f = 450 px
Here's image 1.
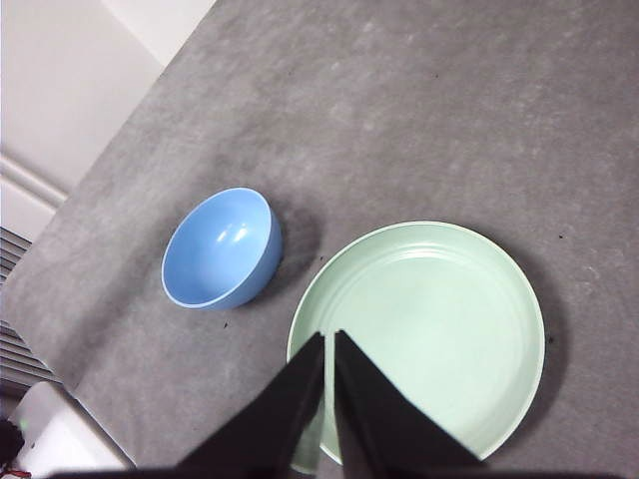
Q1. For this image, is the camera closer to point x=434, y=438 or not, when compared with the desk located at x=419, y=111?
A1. yes

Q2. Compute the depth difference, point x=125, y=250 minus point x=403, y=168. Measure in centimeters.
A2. Point x=125, y=250 sits 15.8cm further back.

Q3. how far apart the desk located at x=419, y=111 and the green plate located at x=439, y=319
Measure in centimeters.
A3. Around 23.8cm.

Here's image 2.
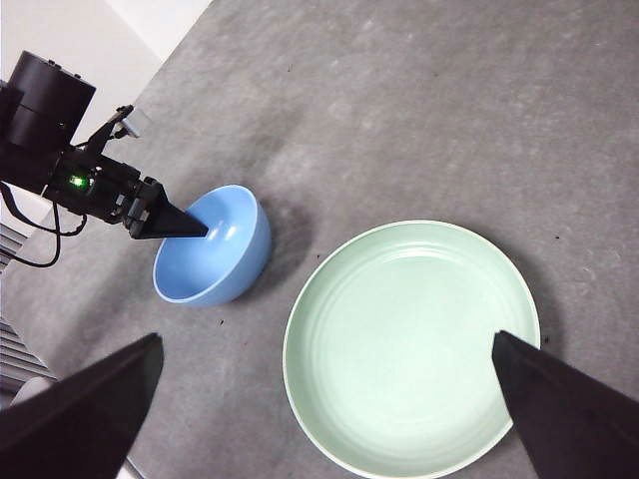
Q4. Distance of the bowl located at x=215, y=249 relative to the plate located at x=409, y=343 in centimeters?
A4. Close to 24.7cm.

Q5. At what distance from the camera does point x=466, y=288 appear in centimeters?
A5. Close to 36.0cm.

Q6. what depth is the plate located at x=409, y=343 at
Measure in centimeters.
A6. 35.7cm.

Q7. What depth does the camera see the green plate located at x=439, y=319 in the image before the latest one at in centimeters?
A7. Looks like 36.0cm.

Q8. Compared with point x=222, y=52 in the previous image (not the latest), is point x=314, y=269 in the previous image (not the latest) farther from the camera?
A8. no

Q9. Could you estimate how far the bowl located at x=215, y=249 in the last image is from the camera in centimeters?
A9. Looks like 49.9cm.

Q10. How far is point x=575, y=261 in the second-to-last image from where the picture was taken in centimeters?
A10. That's 33.5cm.

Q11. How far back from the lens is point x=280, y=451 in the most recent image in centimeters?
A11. Point x=280, y=451 in the most recent image sits about 36.4cm away.

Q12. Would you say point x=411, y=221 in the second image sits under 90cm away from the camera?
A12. yes

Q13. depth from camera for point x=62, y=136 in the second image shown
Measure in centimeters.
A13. Looks like 38.5cm.

